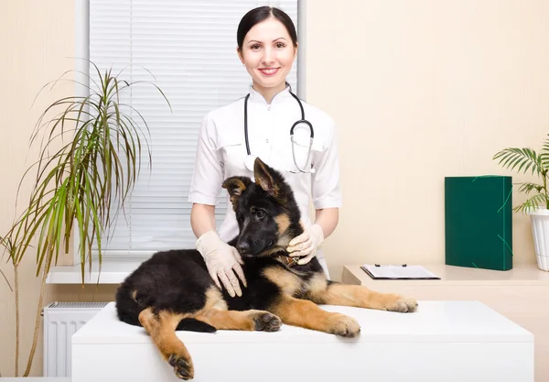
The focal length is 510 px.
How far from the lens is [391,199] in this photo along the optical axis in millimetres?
2998

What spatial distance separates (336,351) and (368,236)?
6.14ft

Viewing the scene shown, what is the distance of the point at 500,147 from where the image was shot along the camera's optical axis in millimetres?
3000

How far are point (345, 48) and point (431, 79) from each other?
532 millimetres

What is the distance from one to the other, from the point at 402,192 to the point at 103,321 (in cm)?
209

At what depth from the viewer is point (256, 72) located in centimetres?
175

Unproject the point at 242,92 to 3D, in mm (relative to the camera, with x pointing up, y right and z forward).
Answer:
(591, -190, 3094)

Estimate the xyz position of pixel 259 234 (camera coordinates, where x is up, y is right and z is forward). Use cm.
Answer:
(-12, -4, 139)

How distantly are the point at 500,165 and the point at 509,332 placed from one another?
2027mm

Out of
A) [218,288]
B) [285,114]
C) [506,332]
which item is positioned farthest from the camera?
[285,114]

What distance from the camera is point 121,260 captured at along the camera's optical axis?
10.1 ft

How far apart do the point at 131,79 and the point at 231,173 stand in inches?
60.3

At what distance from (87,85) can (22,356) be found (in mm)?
1621

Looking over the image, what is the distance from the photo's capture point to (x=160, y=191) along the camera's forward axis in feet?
10.1

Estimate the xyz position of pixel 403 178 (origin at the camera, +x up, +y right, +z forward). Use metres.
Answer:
(0.07, 0.76, 3.00)

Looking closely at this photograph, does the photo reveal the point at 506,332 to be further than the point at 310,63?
No

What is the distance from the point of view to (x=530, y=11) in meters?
2.99

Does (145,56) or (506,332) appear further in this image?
(145,56)

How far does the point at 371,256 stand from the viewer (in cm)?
301

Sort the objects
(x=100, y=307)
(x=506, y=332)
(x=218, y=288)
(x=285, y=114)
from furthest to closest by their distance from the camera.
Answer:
(x=100, y=307), (x=285, y=114), (x=218, y=288), (x=506, y=332)

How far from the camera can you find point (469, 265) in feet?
9.14

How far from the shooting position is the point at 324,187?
1.93m

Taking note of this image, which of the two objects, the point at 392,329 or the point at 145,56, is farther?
the point at 145,56
